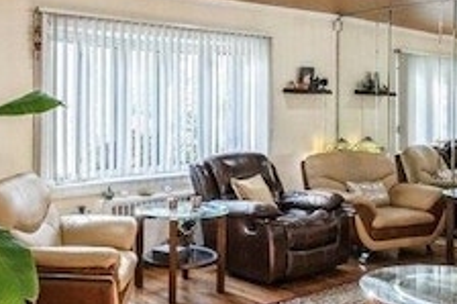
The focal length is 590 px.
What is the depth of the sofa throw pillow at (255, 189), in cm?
502.7
